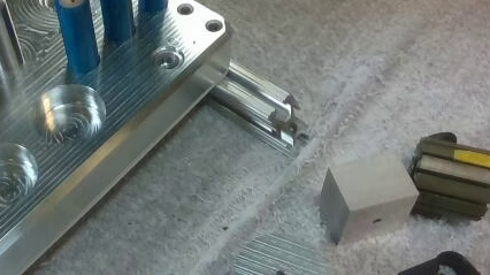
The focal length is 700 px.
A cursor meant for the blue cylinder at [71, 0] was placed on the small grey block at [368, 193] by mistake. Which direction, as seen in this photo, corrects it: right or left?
left
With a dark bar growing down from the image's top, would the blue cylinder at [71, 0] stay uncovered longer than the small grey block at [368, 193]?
no
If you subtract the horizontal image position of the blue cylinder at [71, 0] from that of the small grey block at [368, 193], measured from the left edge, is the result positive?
yes
